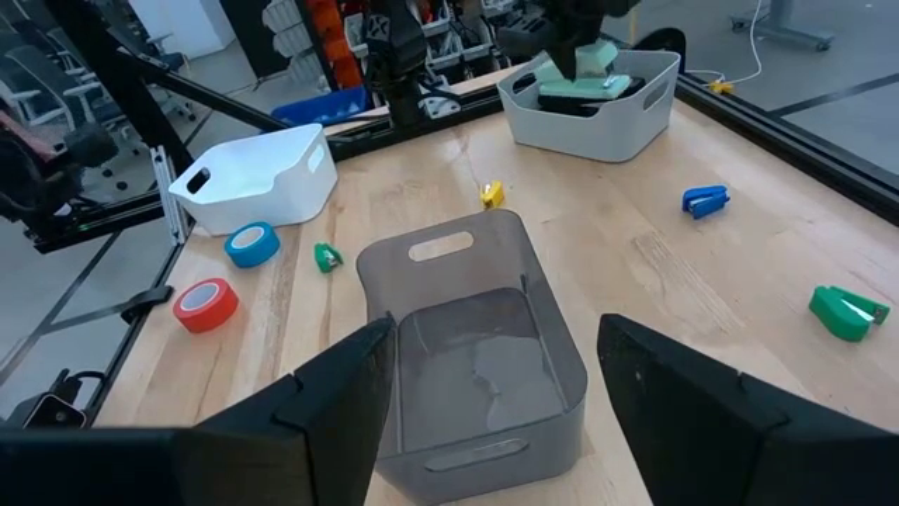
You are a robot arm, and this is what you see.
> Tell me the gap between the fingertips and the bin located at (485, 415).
0.240 meters.
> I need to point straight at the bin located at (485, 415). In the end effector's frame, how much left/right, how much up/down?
Right 0.014 meters, down 0.168 meters.
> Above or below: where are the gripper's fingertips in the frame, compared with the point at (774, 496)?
Above.
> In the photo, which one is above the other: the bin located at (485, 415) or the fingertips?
The fingertips.
